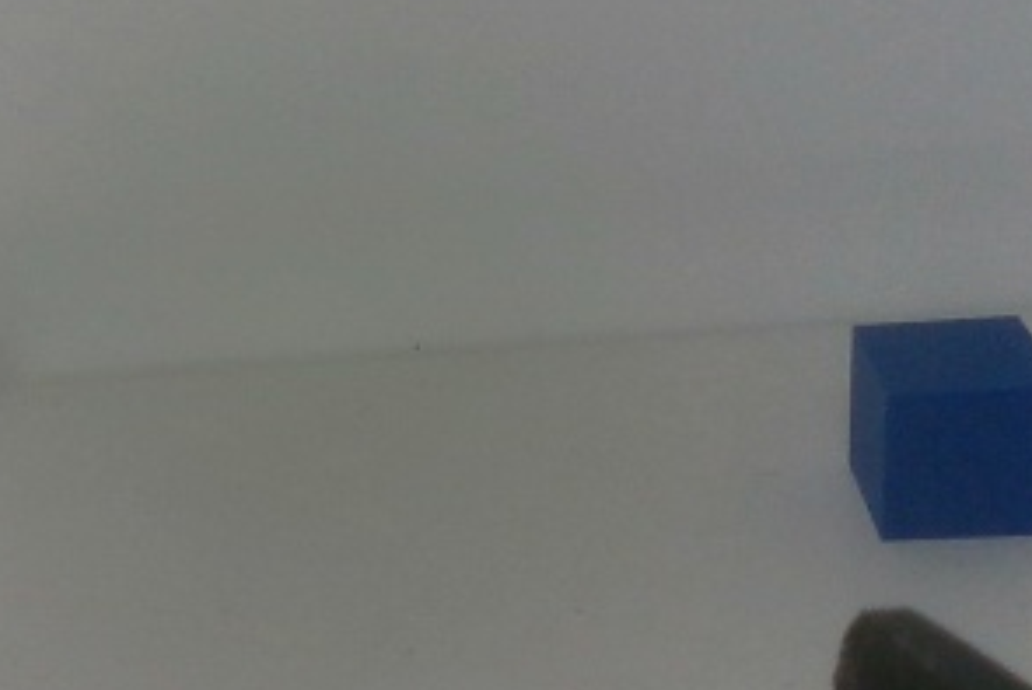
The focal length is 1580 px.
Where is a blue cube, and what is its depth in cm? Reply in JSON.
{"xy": [953, 383], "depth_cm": 46.8}
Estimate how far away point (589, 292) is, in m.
0.633
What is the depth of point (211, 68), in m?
0.608
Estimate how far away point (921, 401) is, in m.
0.465
